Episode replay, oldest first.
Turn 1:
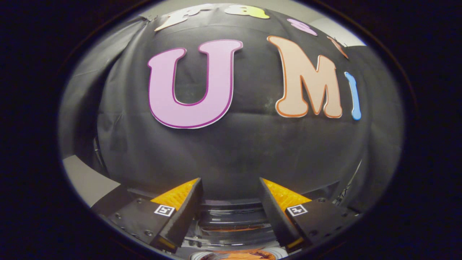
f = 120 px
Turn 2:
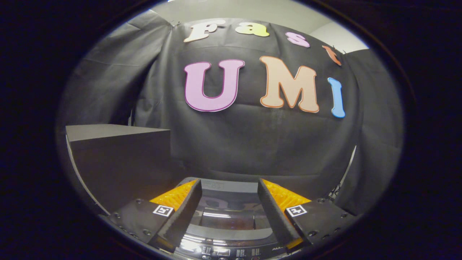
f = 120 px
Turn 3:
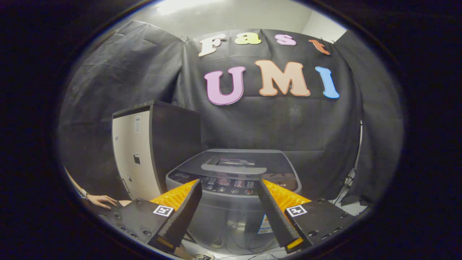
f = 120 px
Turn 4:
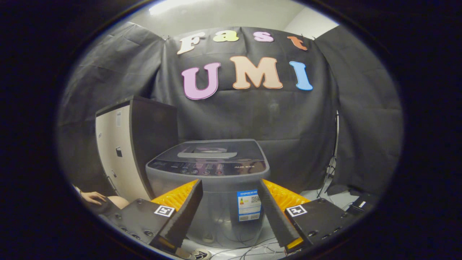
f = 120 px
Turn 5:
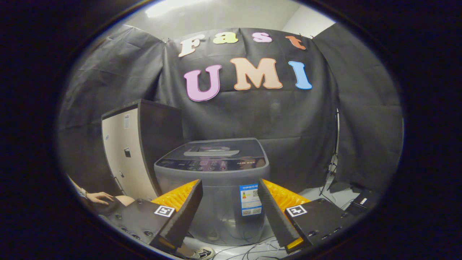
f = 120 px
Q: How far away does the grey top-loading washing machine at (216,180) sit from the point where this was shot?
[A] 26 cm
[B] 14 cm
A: [A] 26 cm
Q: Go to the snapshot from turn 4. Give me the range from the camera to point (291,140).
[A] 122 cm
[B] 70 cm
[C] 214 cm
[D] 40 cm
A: [B] 70 cm
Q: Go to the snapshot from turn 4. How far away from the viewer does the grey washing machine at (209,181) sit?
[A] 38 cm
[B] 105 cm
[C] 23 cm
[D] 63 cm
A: [C] 23 cm
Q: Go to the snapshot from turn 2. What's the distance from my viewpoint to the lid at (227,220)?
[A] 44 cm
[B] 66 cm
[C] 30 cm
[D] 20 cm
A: [D] 20 cm
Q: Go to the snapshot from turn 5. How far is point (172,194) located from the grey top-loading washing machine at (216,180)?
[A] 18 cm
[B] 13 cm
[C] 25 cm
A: [A] 18 cm
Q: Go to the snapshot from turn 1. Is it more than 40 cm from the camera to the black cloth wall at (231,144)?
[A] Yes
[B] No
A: [B] No
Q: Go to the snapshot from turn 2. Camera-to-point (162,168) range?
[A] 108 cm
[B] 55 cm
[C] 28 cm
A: [C] 28 cm
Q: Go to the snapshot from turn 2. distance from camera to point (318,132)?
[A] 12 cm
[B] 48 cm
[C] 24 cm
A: [B] 48 cm
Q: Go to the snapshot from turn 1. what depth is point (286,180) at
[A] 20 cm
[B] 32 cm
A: [B] 32 cm
